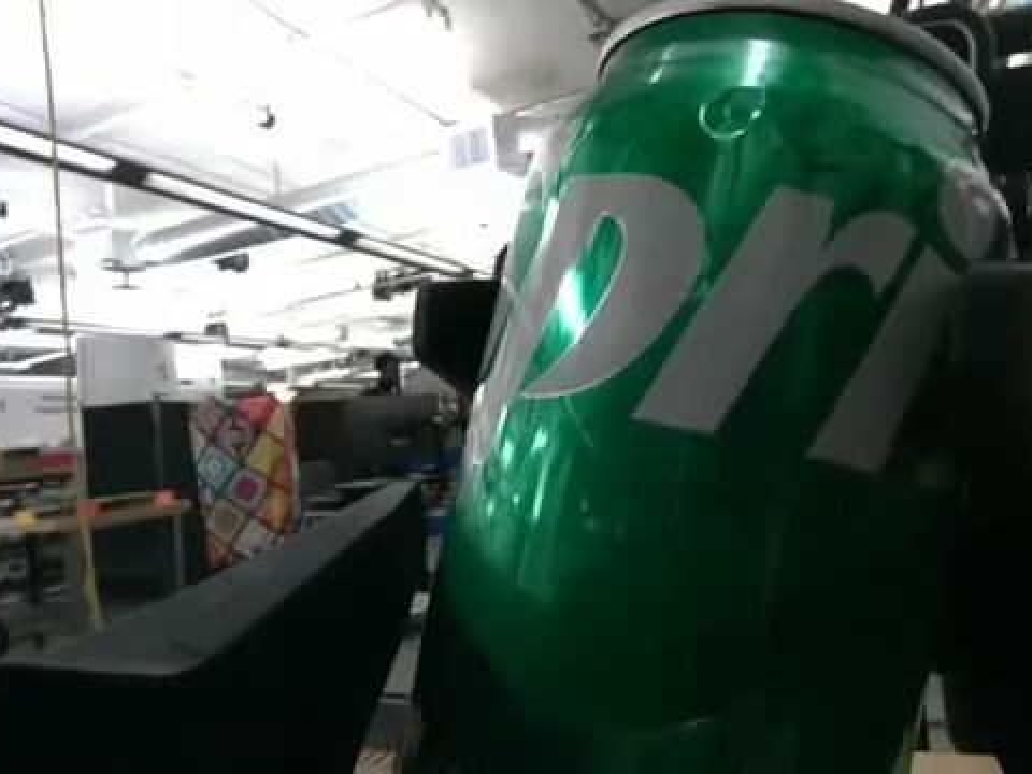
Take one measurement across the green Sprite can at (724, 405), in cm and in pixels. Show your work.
Real size: about 5.4 cm
Opposite edges: (489, 361), (932, 444)
Size in pixels = sqrt((932 - 489)^2 + (444 - 361)^2) = 451 px
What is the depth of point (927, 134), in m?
0.08
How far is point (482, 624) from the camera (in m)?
0.08
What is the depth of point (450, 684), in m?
0.09
